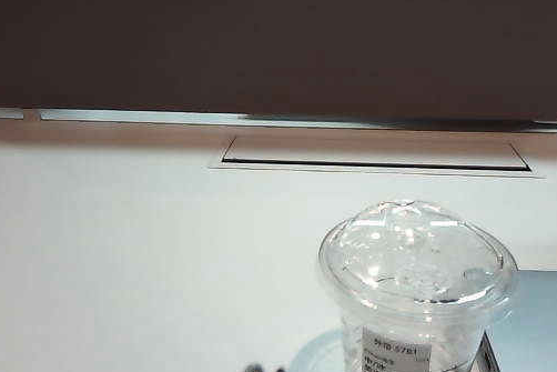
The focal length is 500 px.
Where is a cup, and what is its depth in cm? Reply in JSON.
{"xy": [416, 322], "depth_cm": 20.8}
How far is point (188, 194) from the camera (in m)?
0.56
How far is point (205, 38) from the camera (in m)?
0.67
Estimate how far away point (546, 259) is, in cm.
44.4
